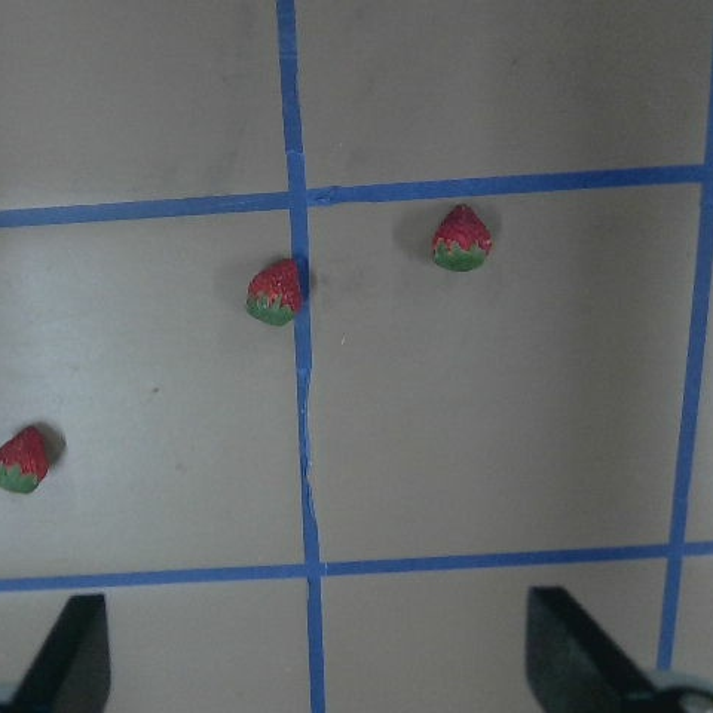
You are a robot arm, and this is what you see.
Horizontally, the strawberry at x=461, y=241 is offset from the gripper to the right.
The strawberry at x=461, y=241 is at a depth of 15 inches.
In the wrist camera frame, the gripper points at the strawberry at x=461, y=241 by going up.
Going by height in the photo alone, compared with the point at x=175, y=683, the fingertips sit higher.
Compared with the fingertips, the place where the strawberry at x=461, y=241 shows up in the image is higher.
